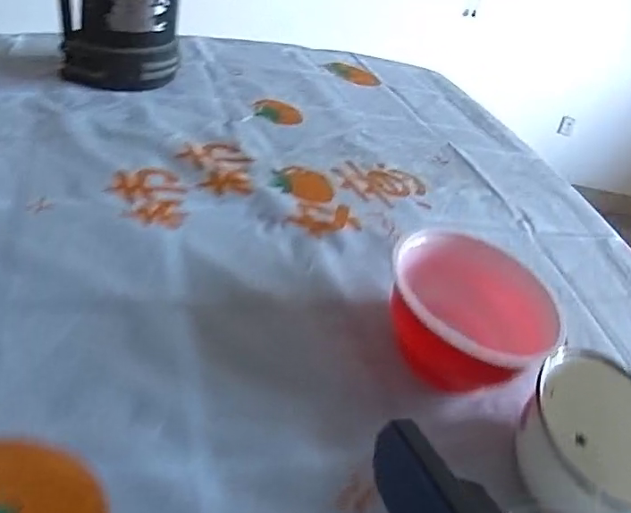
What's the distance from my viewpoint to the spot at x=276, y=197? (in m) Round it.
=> 0.42
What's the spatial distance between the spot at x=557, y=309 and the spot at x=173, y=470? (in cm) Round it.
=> 24
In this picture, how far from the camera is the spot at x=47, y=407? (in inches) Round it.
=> 9
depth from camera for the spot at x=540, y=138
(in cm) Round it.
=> 247
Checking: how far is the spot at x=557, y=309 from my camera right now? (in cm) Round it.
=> 31
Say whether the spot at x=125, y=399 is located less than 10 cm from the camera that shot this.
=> Nope
